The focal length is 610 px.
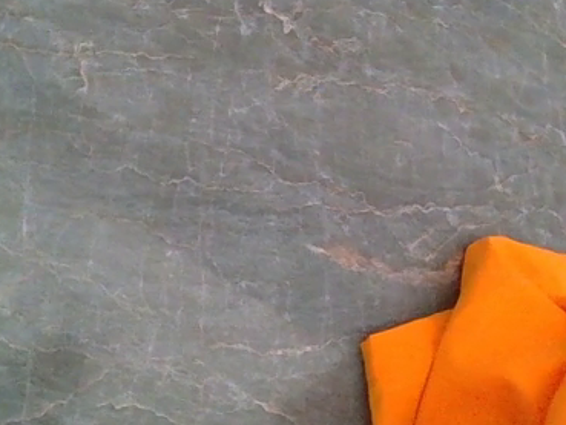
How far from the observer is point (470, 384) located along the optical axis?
11.37 inches

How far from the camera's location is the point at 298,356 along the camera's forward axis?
28.9 centimetres

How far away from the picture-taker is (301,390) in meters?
0.287

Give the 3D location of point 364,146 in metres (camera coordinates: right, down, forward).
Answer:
(0.044, -0.036, 0.328)

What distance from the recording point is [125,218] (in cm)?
25.7

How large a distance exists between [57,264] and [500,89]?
0.294 metres

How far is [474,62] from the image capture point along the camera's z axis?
0.383 meters

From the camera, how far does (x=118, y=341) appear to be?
24.8 centimetres

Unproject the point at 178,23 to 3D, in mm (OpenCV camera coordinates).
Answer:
(-49, -88, 282)

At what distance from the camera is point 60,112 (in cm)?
24.9

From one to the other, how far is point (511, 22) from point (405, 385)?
0.258 metres

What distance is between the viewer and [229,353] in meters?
0.272

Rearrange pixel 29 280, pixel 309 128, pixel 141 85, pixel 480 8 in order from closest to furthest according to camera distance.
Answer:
1. pixel 29 280
2. pixel 141 85
3. pixel 309 128
4. pixel 480 8

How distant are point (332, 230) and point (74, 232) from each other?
5.01 inches

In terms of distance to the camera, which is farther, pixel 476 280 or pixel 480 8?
pixel 480 8

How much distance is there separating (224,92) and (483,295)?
0.170 m

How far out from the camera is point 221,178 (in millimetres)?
282

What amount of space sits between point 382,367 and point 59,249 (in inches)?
6.50

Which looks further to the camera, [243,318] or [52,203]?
[243,318]

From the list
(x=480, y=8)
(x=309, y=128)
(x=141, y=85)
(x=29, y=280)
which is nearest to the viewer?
(x=29, y=280)

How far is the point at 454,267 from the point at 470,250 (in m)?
0.013

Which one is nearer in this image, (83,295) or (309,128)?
(83,295)

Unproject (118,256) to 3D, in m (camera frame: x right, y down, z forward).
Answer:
(-0.069, 0.019, 0.253)
